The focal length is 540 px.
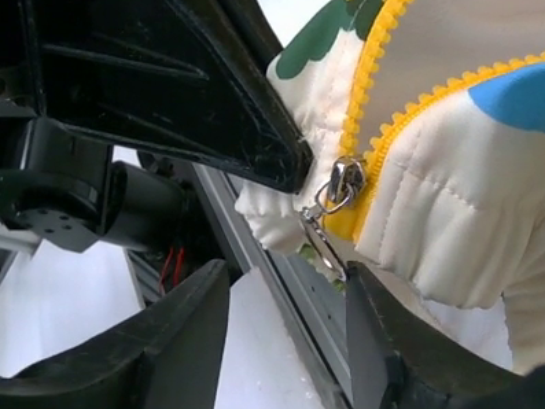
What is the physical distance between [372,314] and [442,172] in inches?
1.31

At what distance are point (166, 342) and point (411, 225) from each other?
0.191 ft

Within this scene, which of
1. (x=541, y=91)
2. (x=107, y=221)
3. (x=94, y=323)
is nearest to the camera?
(x=541, y=91)

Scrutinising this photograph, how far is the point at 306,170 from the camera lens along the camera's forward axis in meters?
0.138

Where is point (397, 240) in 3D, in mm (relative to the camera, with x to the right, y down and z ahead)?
(28, 8, 120)

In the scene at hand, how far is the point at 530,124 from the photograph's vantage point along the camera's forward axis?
102 millimetres

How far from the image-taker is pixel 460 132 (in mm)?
105

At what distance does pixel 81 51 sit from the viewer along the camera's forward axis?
0.154 m

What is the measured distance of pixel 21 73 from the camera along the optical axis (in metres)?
0.164

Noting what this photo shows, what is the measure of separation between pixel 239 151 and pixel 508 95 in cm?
7.2

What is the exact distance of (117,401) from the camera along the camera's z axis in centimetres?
6.7

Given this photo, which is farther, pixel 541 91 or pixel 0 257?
pixel 0 257

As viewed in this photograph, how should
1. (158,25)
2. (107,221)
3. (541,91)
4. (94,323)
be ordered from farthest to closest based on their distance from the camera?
(94,323) → (107,221) → (158,25) → (541,91)

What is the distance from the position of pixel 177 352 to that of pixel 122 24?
98 mm

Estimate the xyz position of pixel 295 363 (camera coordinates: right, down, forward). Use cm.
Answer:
(1.3, 8.9, 30.3)

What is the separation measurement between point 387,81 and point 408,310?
0.056 m

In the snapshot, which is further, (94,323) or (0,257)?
(0,257)

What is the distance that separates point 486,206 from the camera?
0.363ft

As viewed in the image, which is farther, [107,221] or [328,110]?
[107,221]

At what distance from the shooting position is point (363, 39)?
12.6 cm

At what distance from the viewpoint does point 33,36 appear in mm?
153

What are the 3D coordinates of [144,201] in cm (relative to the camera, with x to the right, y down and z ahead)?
(-9.3, -0.3, 40.2)

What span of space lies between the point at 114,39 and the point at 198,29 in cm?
3.1
